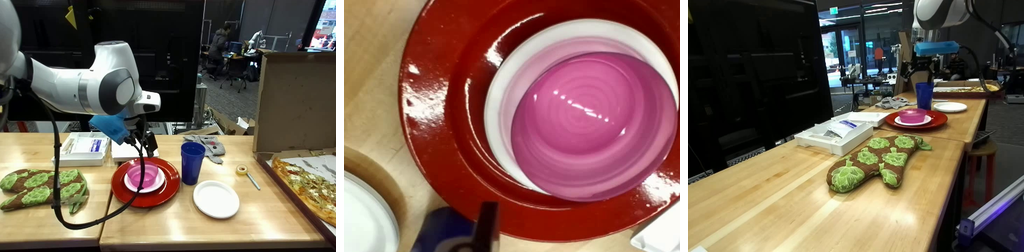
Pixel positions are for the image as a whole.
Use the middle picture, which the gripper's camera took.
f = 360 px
* **grip width for the translucent pink bowl at x=586, y=112 (inches):** 4.6
* **estimated depth of the large red plate at x=429, y=107 (inches):** 10.9
* **sensor-to-translucent pink bowl at x=586, y=112 distance (inches):** 11.6
